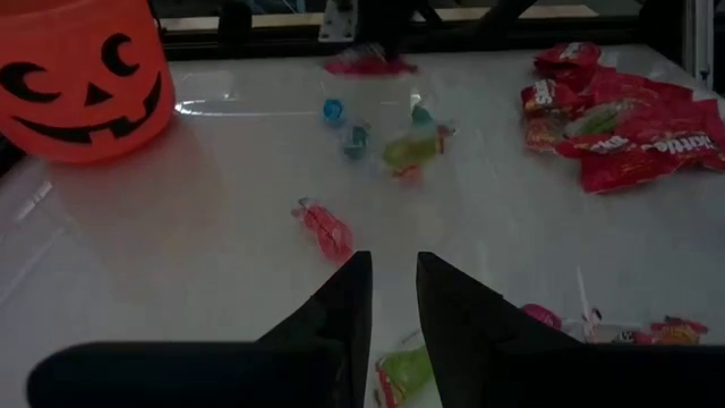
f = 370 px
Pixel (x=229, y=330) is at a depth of 0.227 m.
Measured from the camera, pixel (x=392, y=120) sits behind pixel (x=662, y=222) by 0.110 m.
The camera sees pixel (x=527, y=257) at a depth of 0.256 m.
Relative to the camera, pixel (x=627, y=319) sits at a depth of 0.221 m.
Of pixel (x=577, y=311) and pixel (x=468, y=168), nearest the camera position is pixel (x=577, y=311).
